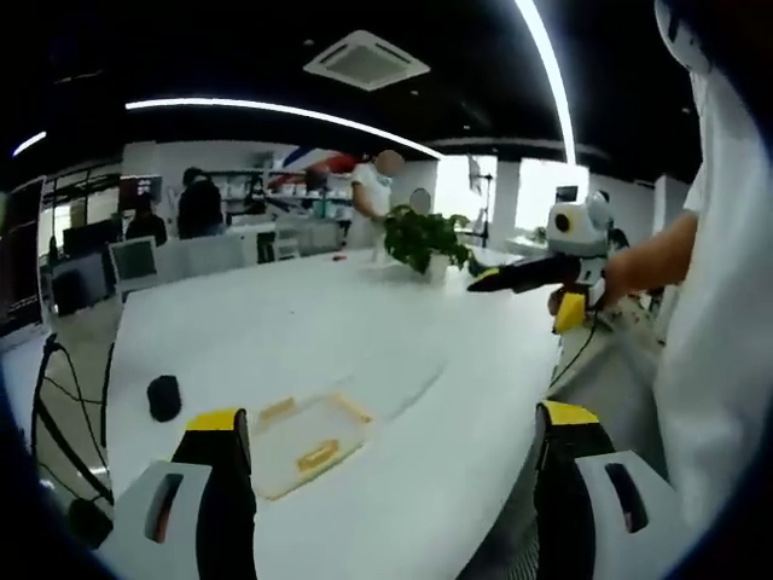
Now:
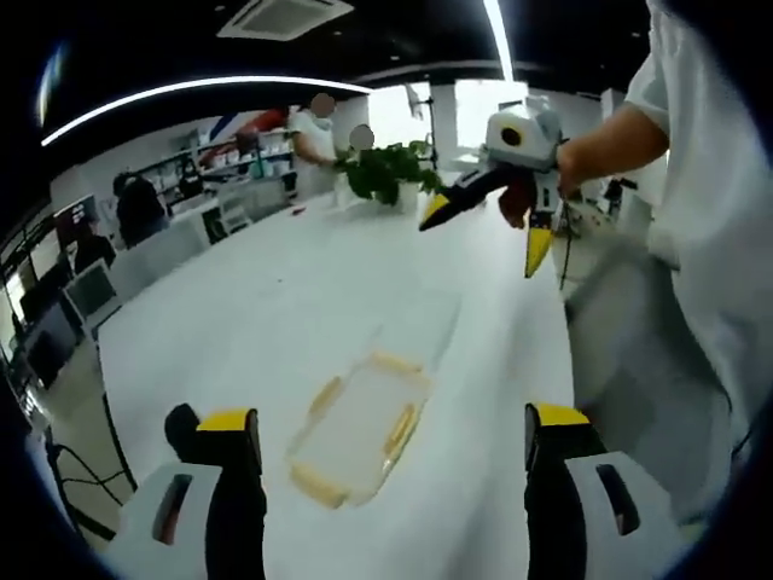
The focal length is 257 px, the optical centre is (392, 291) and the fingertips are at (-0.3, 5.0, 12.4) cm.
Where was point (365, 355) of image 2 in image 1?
[328, 392]
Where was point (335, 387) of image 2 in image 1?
[288, 406]
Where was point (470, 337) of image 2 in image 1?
[433, 405]
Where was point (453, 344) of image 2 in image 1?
[415, 407]
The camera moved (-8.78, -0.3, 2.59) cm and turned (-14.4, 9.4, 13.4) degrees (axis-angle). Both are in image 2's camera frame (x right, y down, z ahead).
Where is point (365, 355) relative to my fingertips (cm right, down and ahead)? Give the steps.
In image 1: (328, 392)
Lens distortion: small
Without the rotation = (328, 392) rotated by (14.4, -9.4, -13.4) degrees = (305, 342)
Disparity in x = 305 − 365 = -60 px
Pixels from centre = 305 − 392 = -87 px
Depth = (focal length × move right − pixels from centre × move ahead) / disparity = (257 × (-8.78) − (-87) × 2.59) / (-60) = (-2256.46 − (-225.33)) / (-60) = -2031.13 / (-60) = 33.9 cm
Right of the camera ≈ -3.7 cm
Down from the camera ≈ 8.8 cm
From the fingertips = (right, down, depth) − fingertips = (-3.7, 8.8, 33.9) − (-0.3, 5.0, 12.4) = (-3.4, 3.8, 21.5) cm
Is that point where the fingertips would close? no
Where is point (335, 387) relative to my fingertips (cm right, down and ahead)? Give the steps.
In image 1: (288, 406)
Lens distortion: too large to triangulate
Depth ≈ 28.3 cm
Right of the camera ≈ -6.8 cm
Down from the camera ≈ 11.3 cm
From the fingertips = (right, down, depth) − fingertips = (-6.8, 11.3, 28.3) − (-0.3, 5.0, 12.4) = (-6.5, 6.3, 15.9) cm
Is that point where the fingertips would close? no
